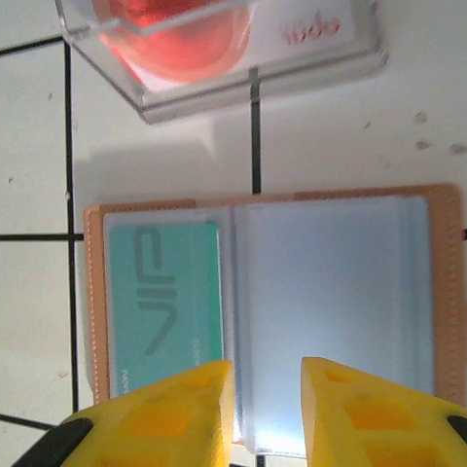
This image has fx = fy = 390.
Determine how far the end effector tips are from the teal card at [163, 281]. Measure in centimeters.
around 8.5 cm
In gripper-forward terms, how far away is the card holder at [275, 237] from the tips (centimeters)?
around 6.5 cm
